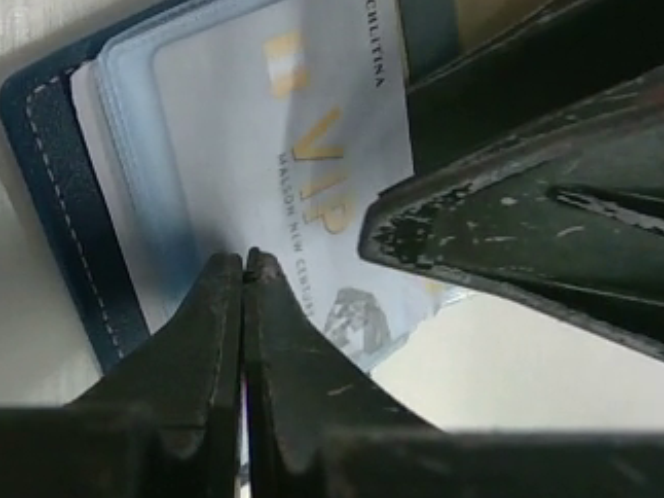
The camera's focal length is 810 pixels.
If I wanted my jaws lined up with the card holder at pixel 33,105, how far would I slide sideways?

3.4 cm to the left.

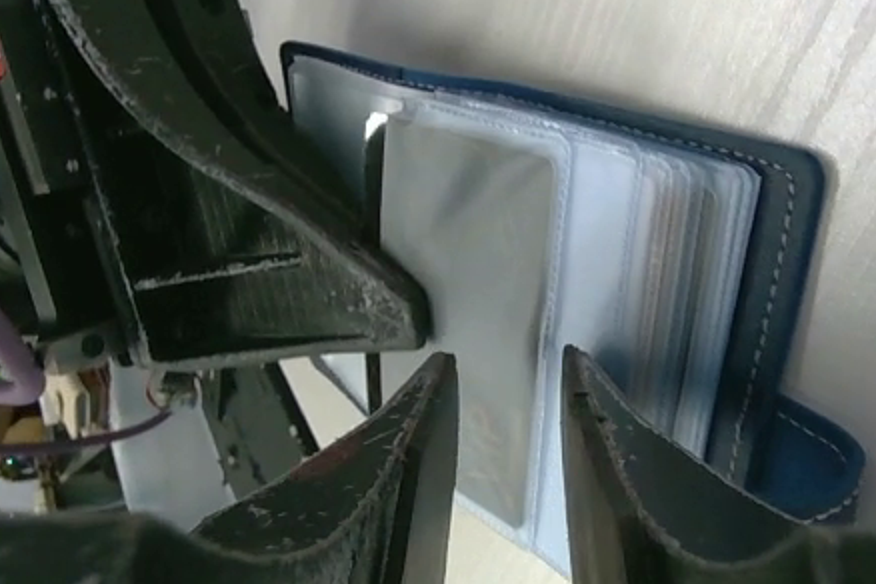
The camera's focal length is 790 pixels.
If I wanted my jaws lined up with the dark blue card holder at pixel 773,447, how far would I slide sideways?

4.4 cm to the right.

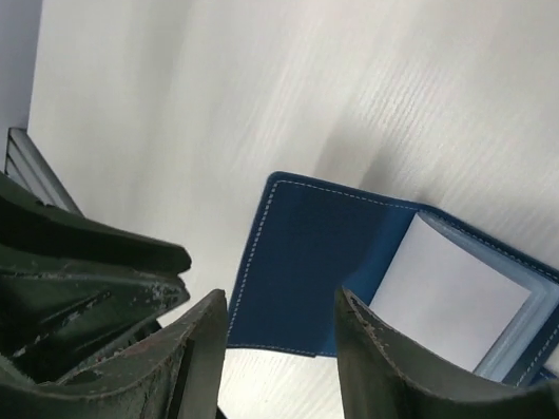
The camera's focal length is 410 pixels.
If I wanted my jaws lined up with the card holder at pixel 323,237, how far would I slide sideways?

1.9 cm to the right.

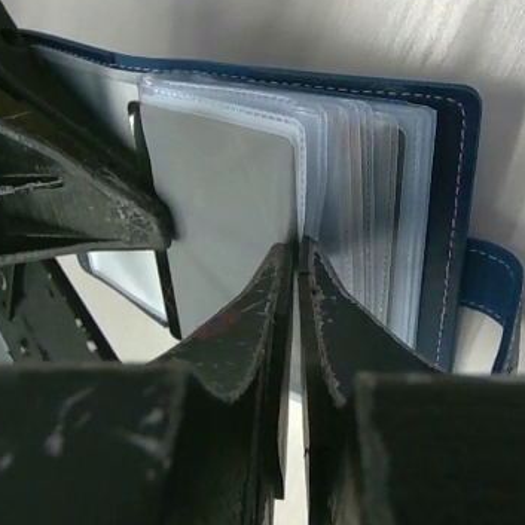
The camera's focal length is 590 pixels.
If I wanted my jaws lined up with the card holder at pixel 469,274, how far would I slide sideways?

4.6 cm to the right.

